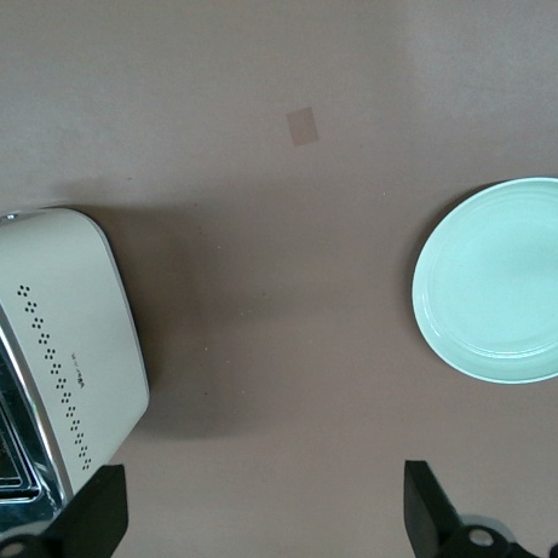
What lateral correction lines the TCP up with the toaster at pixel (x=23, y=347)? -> Left by 18.8 centimeters
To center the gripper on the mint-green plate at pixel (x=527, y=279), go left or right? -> Right
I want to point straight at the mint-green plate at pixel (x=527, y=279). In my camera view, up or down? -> Up
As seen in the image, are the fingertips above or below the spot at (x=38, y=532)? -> Above
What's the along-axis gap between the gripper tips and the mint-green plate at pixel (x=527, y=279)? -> ~28.1 centimeters
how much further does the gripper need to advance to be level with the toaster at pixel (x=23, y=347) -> ~17.4 centimeters
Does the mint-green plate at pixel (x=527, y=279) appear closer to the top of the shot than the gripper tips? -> Yes
